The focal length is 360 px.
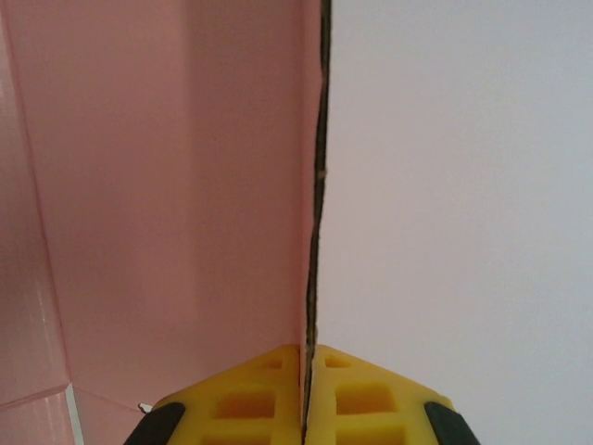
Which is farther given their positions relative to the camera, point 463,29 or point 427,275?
point 427,275

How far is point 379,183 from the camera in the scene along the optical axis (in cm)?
46.4

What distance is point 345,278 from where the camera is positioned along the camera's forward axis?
0.517 meters

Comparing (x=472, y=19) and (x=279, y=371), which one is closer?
(x=279, y=371)

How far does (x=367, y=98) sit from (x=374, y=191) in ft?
0.379

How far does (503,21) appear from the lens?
1.223 ft

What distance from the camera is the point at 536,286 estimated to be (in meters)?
0.424

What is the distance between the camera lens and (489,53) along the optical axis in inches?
15.12

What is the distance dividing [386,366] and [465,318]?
0.451ft

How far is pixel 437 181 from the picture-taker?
1.433ft

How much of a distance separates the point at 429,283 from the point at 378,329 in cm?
10.4

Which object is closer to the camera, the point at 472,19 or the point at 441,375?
the point at 472,19

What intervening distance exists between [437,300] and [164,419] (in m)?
0.469

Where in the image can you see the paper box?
[167, 185]

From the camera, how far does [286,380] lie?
0.071m

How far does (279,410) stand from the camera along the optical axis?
2.46 inches

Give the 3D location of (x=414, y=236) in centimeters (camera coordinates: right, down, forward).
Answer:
(15.0, 1.9, 46.4)

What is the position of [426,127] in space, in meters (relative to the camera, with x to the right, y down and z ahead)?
(0.152, -0.112, 0.426)
